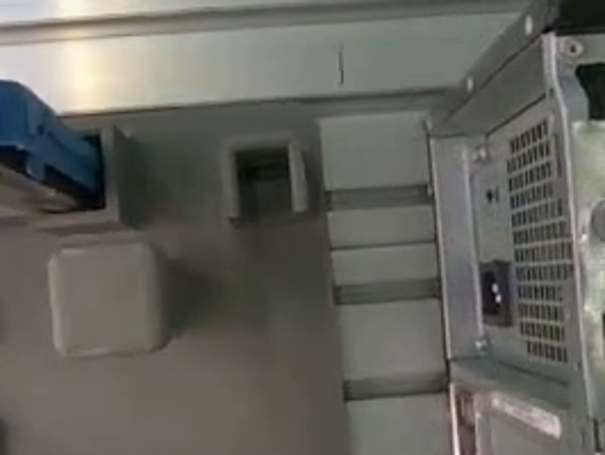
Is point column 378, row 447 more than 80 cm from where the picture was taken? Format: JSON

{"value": false}

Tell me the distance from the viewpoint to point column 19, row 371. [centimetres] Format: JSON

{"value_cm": 36.1}

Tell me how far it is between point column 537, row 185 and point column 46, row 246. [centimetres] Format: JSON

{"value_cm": 19.6}

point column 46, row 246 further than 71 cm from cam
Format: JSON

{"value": false}

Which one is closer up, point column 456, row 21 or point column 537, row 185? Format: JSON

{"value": "point column 537, row 185"}

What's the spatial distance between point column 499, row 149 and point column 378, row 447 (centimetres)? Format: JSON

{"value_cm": 13.5}

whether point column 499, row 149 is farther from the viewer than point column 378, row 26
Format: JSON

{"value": false}

